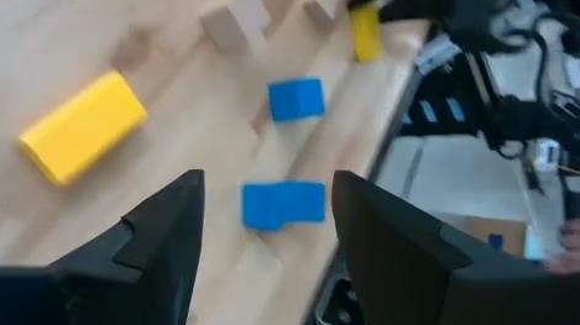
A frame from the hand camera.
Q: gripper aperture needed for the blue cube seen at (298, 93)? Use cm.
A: 4.2cm.
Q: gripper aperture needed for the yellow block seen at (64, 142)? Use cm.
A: 3.2cm.
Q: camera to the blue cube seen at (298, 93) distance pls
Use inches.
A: 11.9in.
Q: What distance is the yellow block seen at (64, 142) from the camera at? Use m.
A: 0.197m.
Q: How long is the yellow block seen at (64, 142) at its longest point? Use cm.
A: 6.1cm.
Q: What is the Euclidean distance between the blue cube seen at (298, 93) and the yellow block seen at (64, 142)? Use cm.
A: 17.0cm.
